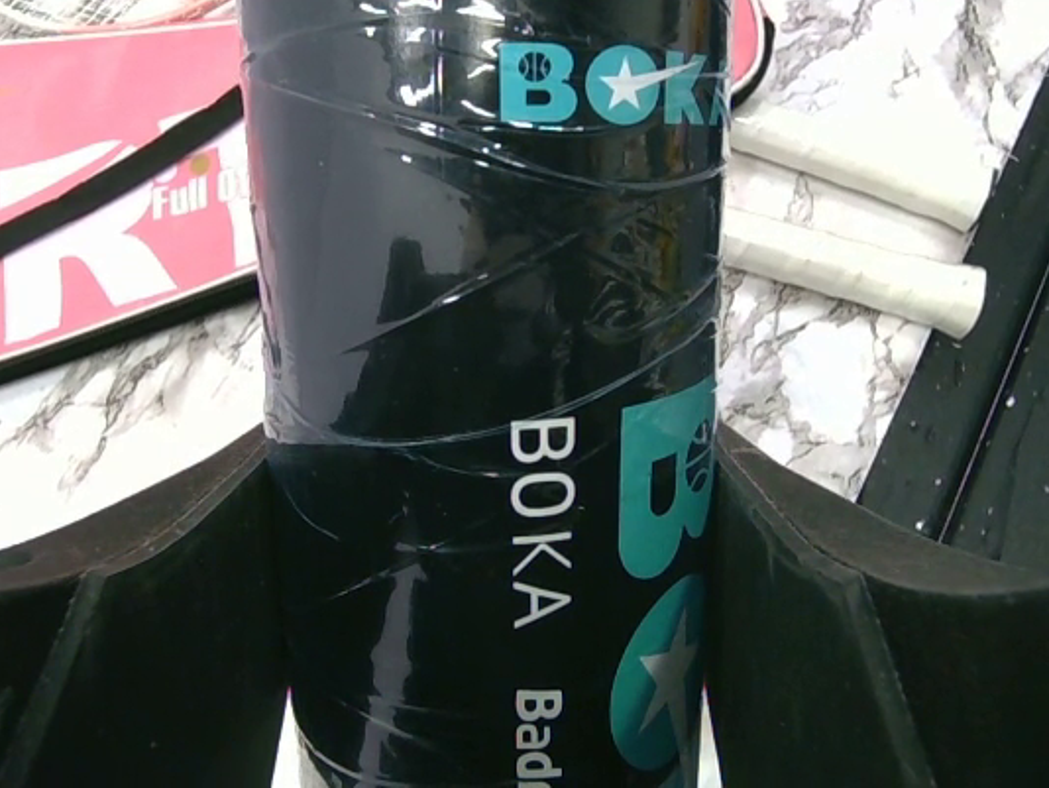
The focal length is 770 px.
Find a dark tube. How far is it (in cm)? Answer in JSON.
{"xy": [484, 26], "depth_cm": 7.5}
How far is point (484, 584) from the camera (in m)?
0.09
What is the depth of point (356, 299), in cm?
8.5
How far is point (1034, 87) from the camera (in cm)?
37.8
